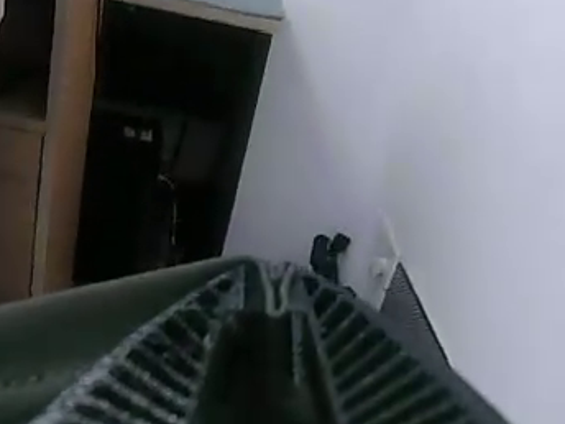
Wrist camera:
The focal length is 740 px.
Prompt: how far is the spot at (365, 115) from the spot at (276, 193) in real life
Response: 26 centimetres

Prompt: What's the z-distance of the spot at (426, 281) from the camera?
Response: 116 centimetres

Prompt: What is the depth value of the spot at (365, 115)?
Response: 134 centimetres

Prompt: Find the depth of the spot at (276, 193).
Response: 149 centimetres

Prompt: What's the spatial distance between the spot at (291, 147) and the spot at (358, 22)?
Response: 28 centimetres

Prompt: Which has the lower depth value, the spot at (472, 327) or the spot at (358, 22)?
Response: the spot at (472, 327)

Prompt: Quick check: how far is the spot at (472, 327) from the spot at (413, 257)?
Response: 24 centimetres

Prompt: How far back from the lens is the spot at (291, 147)?
Response: 143 centimetres

